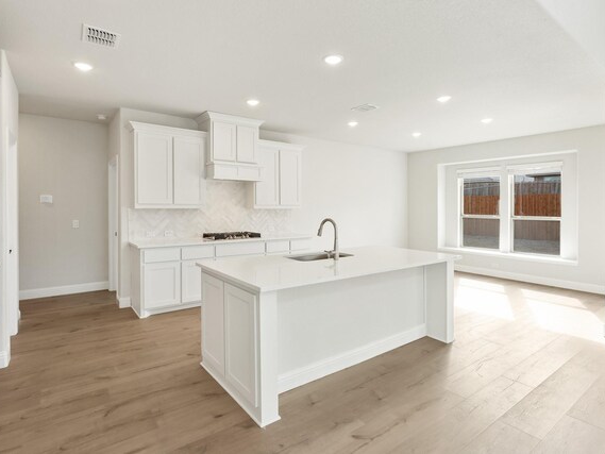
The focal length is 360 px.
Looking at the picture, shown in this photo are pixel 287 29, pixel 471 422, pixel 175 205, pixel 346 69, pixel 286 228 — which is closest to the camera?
pixel 471 422

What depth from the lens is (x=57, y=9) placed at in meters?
2.30

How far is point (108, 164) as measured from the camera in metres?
5.38

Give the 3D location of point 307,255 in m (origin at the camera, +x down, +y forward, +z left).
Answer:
(0.27, 3.30, -0.05)

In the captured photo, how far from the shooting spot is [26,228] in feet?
16.1

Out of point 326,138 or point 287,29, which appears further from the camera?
point 326,138

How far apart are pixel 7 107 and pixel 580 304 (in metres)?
6.99

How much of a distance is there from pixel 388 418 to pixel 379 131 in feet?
15.6

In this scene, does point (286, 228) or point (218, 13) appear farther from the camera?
point (286, 228)

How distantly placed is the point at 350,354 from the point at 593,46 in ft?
10.9

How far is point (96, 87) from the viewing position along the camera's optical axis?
3738 millimetres

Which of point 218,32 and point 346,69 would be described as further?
point 346,69

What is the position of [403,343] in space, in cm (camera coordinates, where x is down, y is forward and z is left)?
(110, 339, -95)

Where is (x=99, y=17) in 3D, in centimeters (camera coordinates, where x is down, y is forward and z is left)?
(-145, 241, 141)

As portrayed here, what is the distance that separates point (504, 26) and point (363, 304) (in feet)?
7.66

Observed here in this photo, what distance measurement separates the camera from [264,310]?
83.6 inches

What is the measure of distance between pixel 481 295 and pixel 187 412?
461cm

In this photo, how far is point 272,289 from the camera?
6.87 ft

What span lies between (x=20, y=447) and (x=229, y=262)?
1.64 metres

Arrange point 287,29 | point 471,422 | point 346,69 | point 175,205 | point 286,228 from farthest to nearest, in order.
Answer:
point 286,228
point 175,205
point 346,69
point 287,29
point 471,422

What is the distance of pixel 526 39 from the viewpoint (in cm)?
278

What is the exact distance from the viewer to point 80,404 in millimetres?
2327

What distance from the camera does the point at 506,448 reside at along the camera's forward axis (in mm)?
1952
